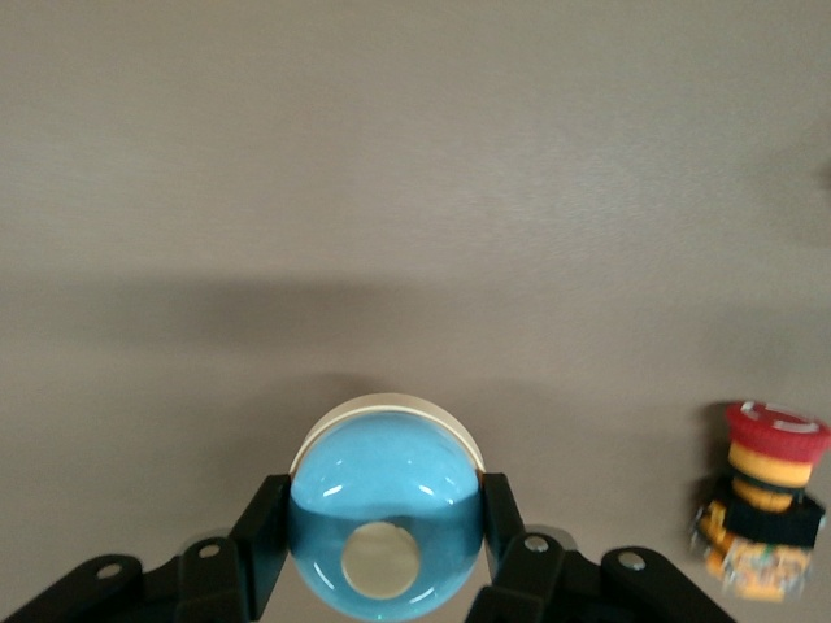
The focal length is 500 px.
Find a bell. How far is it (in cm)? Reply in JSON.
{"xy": [386, 526], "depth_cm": 12.3}
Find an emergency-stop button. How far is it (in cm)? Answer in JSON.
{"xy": [765, 500], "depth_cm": 20.5}
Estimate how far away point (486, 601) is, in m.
0.088
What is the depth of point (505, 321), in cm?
22.0
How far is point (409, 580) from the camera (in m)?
0.122
